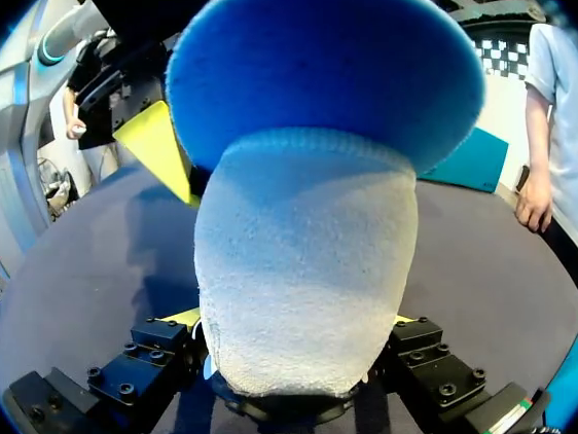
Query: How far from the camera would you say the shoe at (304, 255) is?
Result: 5.0 cm
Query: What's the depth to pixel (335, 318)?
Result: 5.1 cm
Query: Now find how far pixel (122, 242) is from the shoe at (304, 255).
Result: 23.3 cm
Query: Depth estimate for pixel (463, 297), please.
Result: 13.7 cm
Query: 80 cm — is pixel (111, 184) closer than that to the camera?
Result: yes
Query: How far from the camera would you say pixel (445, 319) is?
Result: 12.2 cm
